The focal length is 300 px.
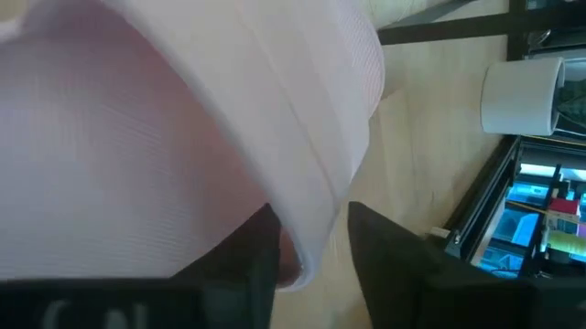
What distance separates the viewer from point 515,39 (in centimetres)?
44.2

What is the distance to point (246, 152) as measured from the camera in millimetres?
77

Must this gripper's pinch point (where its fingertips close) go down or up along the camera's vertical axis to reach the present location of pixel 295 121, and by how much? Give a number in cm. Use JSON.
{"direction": "up", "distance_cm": 3.1}

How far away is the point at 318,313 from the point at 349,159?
14.6 cm

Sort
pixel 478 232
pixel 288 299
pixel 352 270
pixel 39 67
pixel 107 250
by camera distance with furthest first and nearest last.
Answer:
pixel 478 232 → pixel 352 270 → pixel 288 299 → pixel 107 250 → pixel 39 67

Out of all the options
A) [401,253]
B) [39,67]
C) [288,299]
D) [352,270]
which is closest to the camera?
[401,253]

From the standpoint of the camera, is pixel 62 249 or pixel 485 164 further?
pixel 485 164

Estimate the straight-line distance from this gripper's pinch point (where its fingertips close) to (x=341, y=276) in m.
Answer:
0.13

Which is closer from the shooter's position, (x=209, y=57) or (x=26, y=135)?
(x=209, y=57)

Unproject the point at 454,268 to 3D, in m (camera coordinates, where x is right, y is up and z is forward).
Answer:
(0.033, -0.021, 0.061)

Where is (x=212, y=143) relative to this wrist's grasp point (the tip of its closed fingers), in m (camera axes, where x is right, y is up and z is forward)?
(-0.047, 0.028, 0.026)

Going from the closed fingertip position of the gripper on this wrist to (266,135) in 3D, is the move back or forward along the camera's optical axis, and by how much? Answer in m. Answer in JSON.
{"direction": "back", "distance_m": 0.028}

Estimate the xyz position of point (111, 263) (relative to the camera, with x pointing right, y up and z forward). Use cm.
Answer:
(-6.9, -3.8, 11.3)

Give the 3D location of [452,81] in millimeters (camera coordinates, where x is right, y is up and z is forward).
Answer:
(172, 89, 318)

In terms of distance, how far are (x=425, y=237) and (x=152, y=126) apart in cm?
30.3

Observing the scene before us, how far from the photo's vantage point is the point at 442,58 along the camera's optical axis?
0.29 meters

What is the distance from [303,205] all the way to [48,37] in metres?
0.10

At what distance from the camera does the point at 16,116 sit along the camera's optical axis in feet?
0.29

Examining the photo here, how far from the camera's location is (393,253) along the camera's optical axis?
0.07 m

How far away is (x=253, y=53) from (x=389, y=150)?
19.0 cm

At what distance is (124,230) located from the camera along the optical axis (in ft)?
0.38

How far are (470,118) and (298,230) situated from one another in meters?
0.37

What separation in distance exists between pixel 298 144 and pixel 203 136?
0.06 m

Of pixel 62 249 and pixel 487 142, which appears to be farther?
pixel 487 142

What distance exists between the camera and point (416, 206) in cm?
29.7

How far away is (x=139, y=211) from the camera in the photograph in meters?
0.12

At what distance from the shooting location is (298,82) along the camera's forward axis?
0.292 ft
